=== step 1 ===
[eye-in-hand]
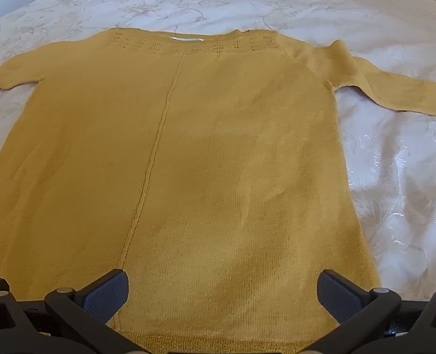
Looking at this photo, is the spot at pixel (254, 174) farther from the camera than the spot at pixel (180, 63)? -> no
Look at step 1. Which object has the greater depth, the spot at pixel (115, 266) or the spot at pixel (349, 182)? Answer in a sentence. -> I think the spot at pixel (349, 182).
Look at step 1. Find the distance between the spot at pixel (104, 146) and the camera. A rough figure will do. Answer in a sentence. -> It's roughly 277mm from the lens.
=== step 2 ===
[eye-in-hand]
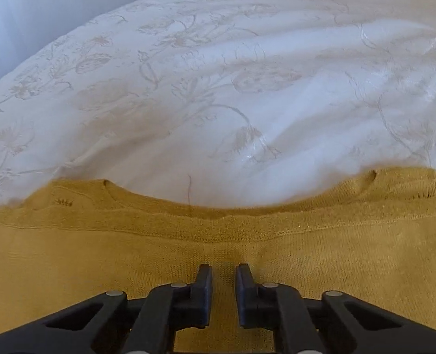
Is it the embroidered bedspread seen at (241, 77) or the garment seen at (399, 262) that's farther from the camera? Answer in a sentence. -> That would be the embroidered bedspread.
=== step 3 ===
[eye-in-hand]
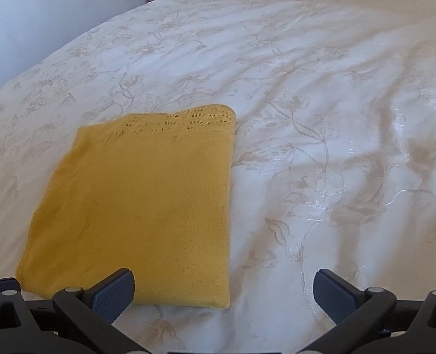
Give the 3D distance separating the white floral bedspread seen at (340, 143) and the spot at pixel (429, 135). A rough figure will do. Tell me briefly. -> Approximately 124mm.
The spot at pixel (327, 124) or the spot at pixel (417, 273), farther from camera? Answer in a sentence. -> That would be the spot at pixel (327, 124).
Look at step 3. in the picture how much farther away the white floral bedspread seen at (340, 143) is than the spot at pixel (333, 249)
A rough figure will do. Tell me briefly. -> 76mm behind.
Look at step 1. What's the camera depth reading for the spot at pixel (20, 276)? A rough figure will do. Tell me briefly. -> Around 189mm.
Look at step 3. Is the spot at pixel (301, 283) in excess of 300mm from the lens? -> no
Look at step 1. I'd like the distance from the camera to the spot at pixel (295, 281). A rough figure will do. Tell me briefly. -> Close to 198mm.
